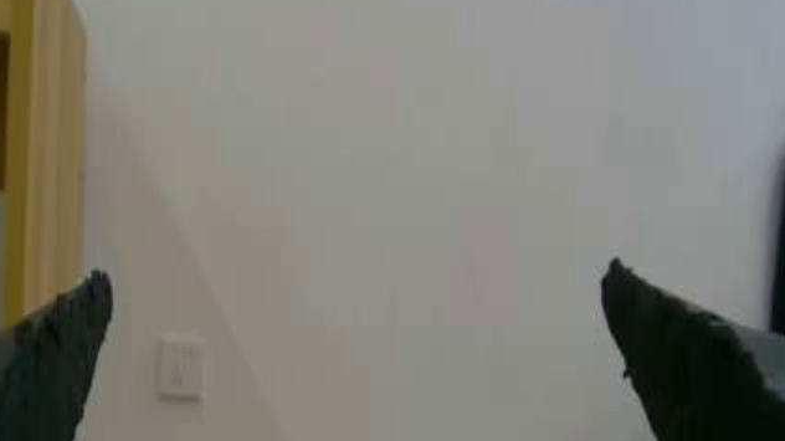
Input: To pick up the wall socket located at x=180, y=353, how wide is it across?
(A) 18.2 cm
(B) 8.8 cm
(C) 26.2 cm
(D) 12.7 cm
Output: B
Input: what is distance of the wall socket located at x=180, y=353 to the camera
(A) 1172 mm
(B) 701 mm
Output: A
